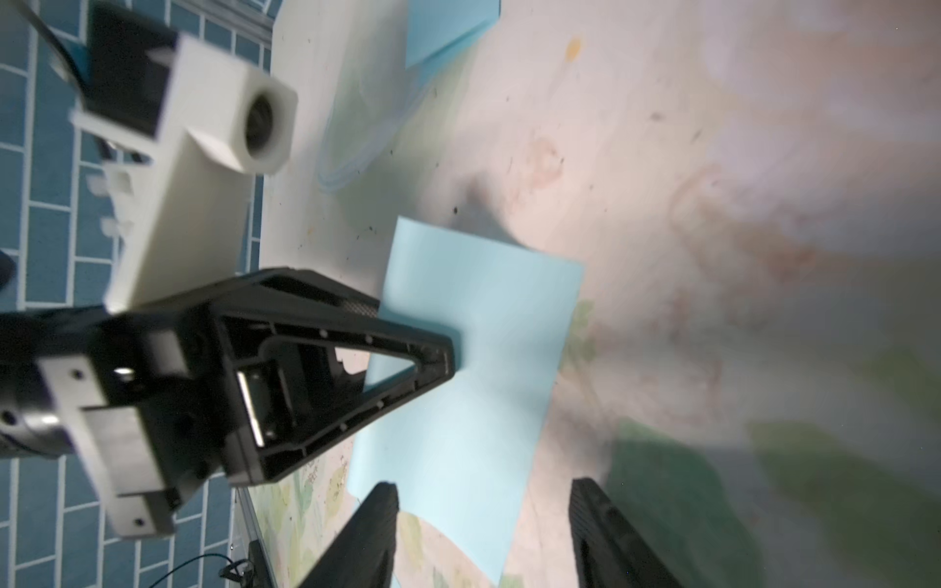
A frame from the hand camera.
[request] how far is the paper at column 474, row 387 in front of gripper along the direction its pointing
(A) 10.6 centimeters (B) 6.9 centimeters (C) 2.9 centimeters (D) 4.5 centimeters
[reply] D
